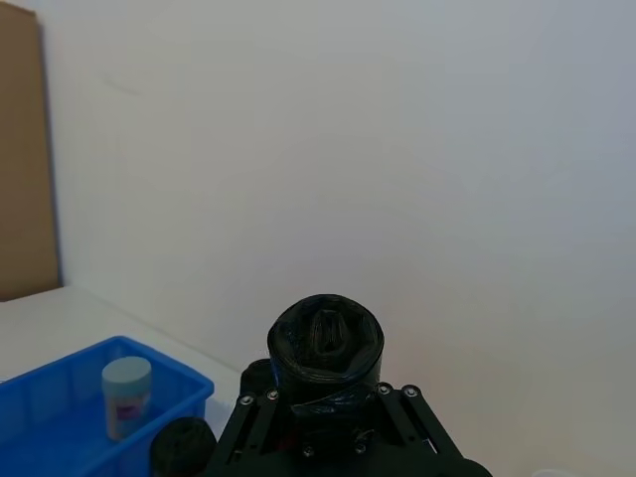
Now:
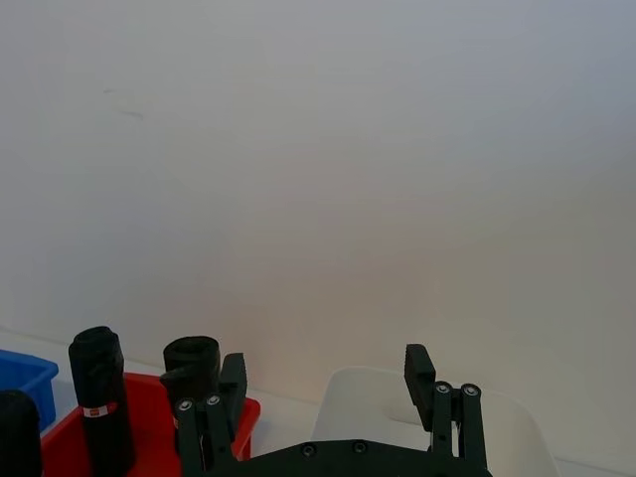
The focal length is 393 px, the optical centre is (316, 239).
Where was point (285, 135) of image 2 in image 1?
[498, 173]
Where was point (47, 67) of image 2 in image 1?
[249, 93]
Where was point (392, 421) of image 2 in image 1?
out of view
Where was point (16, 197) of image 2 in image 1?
[199, 212]
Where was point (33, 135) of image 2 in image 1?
[224, 156]
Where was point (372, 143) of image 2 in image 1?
[622, 191]
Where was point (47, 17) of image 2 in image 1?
[259, 48]
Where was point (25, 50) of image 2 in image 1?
[234, 78]
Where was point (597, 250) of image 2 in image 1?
out of view
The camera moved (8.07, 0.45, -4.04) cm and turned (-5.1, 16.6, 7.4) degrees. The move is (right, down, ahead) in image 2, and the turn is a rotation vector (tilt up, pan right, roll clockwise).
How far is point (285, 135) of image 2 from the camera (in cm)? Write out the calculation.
Same point in image 1: (498, 173)
Lens distortion: small
With the camera's turn undone = (498, 173) rotated by (5.1, -16.6, -7.4) degrees = (364, 129)
Shift in x = 364 - 285 = 79 px
Pixels from centre = 364 - 316 = 48 px
Depth = (focal length · move right - pixels from centre · move ahead) / shift = (393 · 8.07 - 48 · (-4.04)) / 79 = (3171.51 - (-193.92)) / 79 = 3365.43 / 79 = 42.6 cm
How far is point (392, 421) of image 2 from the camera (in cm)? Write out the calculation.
Same point in image 1: out of view, so can't triangulate
Estimated depth ≈ 41.0 cm
